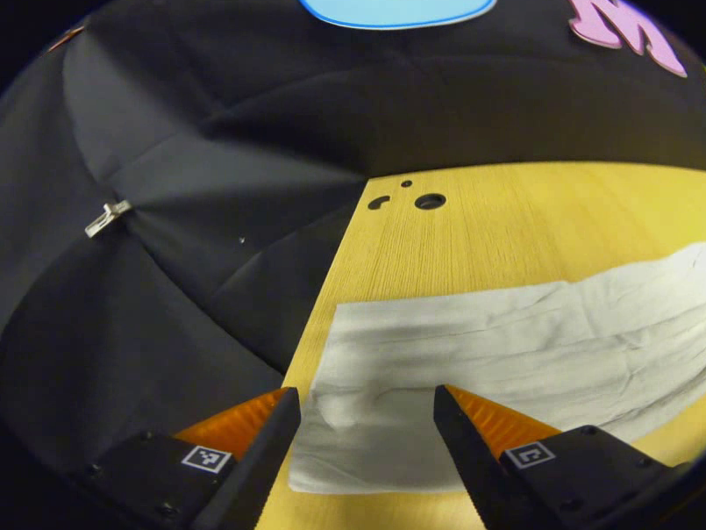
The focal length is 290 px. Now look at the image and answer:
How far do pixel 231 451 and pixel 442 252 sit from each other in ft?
1.113

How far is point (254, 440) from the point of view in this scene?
0.083 m

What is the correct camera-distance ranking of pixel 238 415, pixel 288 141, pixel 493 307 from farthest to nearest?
pixel 288 141
pixel 493 307
pixel 238 415

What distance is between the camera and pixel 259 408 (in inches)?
4.35

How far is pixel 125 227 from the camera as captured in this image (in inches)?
19.27

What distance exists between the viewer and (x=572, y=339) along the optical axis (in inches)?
7.49

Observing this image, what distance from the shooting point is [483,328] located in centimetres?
24.2

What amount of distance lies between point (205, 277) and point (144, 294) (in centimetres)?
16.0

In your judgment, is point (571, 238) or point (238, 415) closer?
point (238, 415)

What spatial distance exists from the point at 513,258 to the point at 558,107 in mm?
335

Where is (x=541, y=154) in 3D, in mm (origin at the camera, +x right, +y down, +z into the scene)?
(365, -246, 418)

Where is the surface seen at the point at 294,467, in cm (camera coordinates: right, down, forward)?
(-5.2, 19.1, 17.3)

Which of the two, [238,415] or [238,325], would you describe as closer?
[238,415]

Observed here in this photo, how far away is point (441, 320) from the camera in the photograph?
0.265m

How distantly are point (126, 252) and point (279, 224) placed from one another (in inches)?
15.06

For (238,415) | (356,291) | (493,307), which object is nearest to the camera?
(238,415)

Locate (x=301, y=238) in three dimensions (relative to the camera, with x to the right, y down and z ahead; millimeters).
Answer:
(-120, -70, 638)

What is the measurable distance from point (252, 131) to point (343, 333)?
0.477m

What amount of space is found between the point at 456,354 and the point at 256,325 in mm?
459

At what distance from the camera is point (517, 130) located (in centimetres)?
38.8

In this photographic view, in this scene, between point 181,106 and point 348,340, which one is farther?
point 181,106

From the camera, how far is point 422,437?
0.579ft

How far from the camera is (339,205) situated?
2.084 feet
